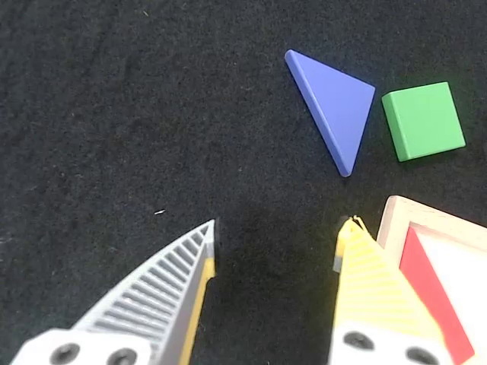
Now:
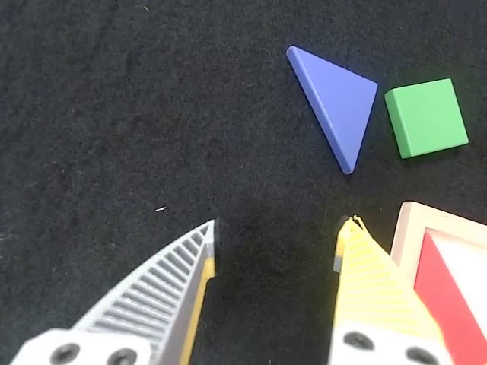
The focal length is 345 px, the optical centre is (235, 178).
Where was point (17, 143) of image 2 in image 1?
[17, 147]
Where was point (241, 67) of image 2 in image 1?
[240, 71]
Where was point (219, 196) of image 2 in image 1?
[218, 199]
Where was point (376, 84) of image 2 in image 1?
[373, 88]
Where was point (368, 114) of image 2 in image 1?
[366, 117]
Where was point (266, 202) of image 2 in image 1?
[265, 205]
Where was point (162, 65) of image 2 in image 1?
[161, 70]
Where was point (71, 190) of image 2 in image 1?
[71, 193]
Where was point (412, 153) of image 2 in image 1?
[409, 156]
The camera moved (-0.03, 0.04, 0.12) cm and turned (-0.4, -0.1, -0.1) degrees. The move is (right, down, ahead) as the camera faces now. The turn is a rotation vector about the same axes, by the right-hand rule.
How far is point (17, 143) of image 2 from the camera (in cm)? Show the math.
In image 1: (17, 147)
Lens distortion: small
Without the rotation = (17, 147) rotated by (0.4, 0.1, 0.1) degrees = (18, 144)
Parallax in x = 18 − 17 = 1 px, too small to triangulate
Depth ≈ 14.1 cm
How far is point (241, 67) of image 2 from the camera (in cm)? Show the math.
In image 1: (240, 71)
Lens distortion: small
Without the rotation = (240, 71) rotated by (0.4, 0.1, 0.1) degrees = (241, 68)
Parallax in y = 68 − 67 = 1 px, too small to triangulate
Depth ≈ 16.4 cm
